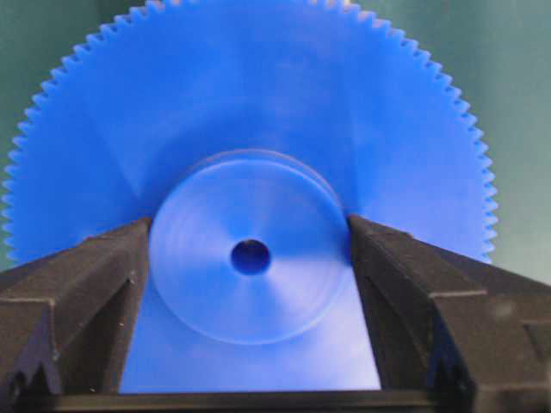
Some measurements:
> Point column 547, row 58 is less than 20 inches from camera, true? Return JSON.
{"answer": true}
